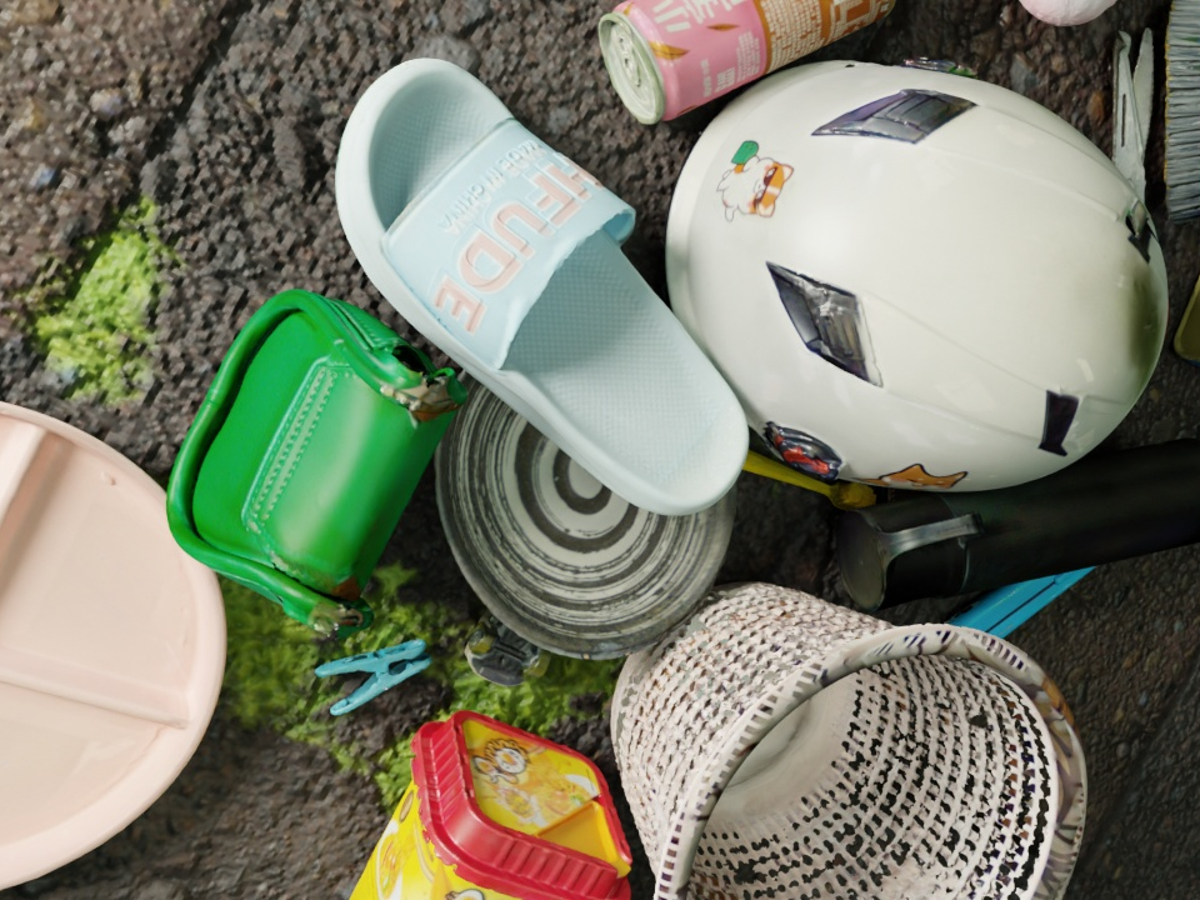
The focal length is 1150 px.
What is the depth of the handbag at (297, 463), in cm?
49.6
